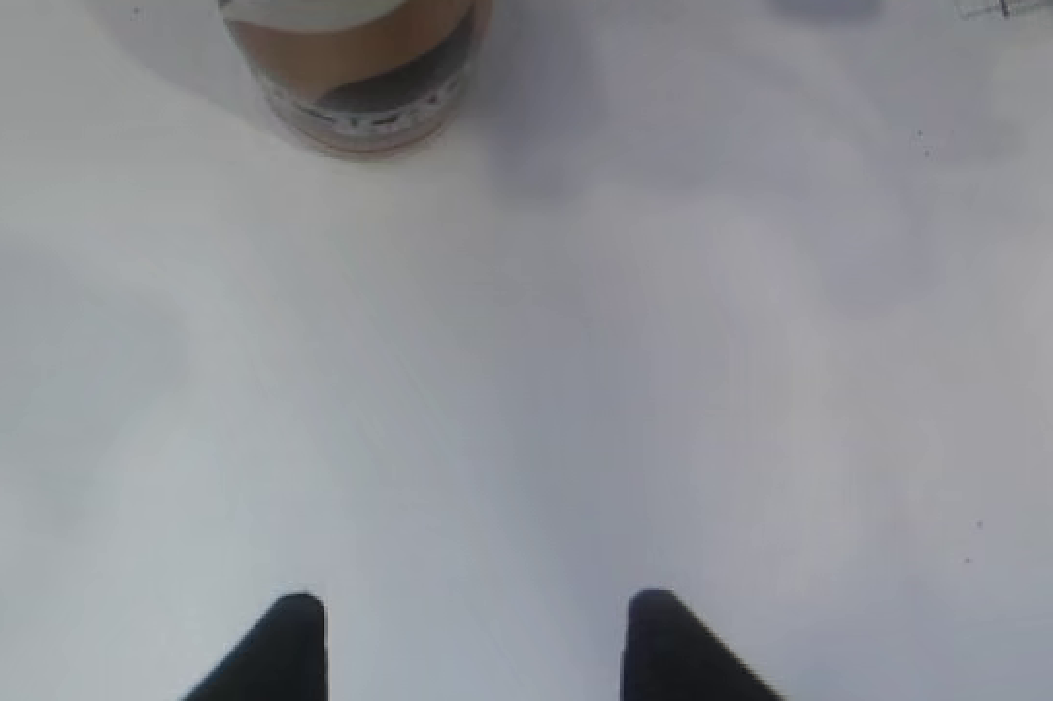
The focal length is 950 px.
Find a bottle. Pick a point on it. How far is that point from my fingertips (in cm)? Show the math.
Where the fingertips would meet: pixel (477, 660), depth ≈ 12.0 cm
Bottle: pixel (360, 57), depth ≈ 18.5 cm
Ahead = object depth − fingertip depth = 18.5 − 12.0 = 6.5 cm
Right of the fingertips ≈ -2.1 cm
Down from the fingertips ≈ -9.9 cm
Straight-line distance = √(ahead² + right² + down²) = √(6.5² + (-2.1)² + (-9.9)²) = 12.0 cm
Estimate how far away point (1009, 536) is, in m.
0.295
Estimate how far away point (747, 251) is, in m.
0.284
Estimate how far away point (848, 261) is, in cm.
28.6
